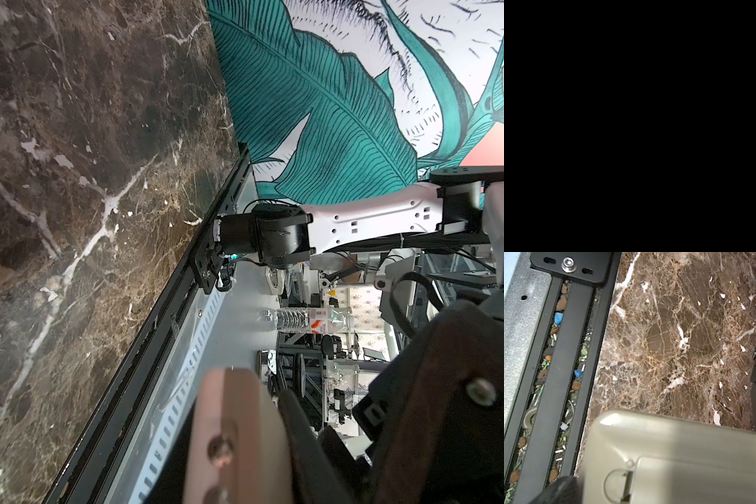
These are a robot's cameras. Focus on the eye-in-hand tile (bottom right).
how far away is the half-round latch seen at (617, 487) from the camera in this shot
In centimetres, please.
10.7

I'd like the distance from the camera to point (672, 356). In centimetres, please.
28.3

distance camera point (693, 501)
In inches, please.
4.0

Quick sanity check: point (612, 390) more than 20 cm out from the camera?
yes

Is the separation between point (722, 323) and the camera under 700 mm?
yes

